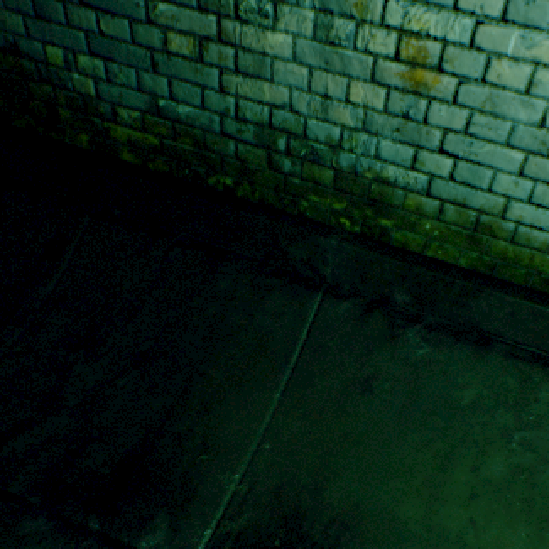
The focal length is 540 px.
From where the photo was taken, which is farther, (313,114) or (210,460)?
(313,114)

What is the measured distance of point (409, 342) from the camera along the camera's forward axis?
7.82ft

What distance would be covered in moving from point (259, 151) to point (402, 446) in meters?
1.43

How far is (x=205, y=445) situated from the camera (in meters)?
2.22

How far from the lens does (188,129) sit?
2.61 metres

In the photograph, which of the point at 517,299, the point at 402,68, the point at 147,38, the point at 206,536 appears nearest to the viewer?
the point at 206,536

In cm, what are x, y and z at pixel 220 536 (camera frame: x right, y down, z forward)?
(-20, 100, 193)

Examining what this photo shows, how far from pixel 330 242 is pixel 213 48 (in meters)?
0.89

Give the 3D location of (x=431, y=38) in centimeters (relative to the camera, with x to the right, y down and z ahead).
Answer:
(54, -78, 198)

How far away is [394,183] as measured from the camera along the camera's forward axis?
2.32 metres

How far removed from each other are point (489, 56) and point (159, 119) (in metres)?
1.43

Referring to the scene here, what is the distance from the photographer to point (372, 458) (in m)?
2.16

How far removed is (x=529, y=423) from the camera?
7.09ft

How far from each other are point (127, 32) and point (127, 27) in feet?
0.06

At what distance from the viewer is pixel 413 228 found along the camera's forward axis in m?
2.39

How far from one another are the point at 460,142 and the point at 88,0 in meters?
1.59

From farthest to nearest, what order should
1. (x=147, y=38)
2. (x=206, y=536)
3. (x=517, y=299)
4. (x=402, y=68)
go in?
(x=147, y=38), (x=517, y=299), (x=402, y=68), (x=206, y=536)

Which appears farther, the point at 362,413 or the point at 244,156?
the point at 244,156

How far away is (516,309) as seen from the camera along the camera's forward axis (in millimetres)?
2261

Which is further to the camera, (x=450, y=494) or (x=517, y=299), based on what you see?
(x=517, y=299)

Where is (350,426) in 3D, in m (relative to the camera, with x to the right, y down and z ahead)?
(0.33, 0.67, 2.24)

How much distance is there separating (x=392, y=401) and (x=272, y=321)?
664mm

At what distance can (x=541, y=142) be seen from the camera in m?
1.99
